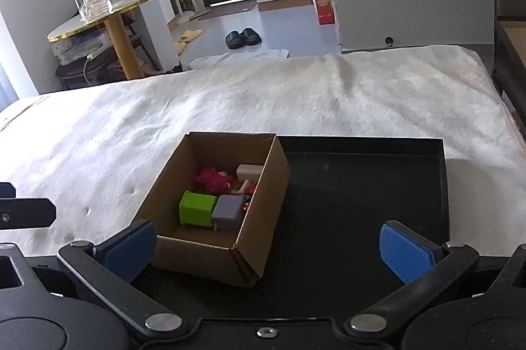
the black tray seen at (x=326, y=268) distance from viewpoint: 38.2 cm
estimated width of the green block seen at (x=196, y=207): 4.5 cm
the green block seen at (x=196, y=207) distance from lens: 44.2 cm
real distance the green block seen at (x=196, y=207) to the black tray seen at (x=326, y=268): 18.3 cm
